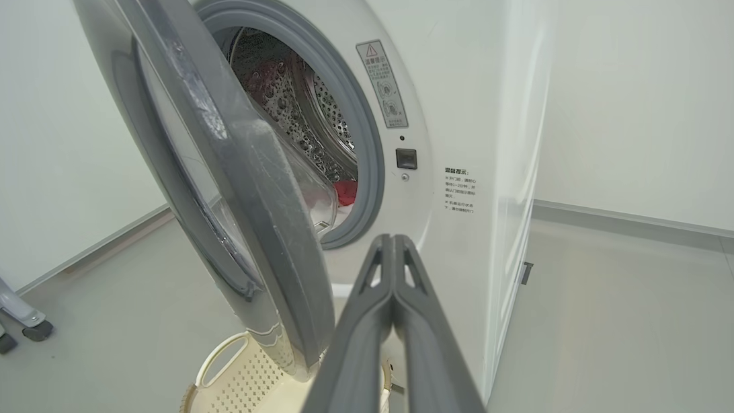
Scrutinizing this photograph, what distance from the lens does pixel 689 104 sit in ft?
2.03

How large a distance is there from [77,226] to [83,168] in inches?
6.23

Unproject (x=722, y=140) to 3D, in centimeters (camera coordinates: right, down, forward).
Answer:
(70.1, -13.5, 60.7)

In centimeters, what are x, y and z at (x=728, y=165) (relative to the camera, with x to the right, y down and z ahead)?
(72.9, -8.7, 61.4)

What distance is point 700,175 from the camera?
2.140ft

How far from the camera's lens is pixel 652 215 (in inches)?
28.91

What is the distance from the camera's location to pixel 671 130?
653mm

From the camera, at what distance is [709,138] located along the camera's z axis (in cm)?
61.9

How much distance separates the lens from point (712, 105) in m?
0.60

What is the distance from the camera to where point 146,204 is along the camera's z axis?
41.31 inches

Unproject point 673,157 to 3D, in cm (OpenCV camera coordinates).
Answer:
(65.3, -10.7, 67.0)

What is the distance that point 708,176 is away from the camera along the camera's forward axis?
0.64m

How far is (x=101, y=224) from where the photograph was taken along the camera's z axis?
948mm
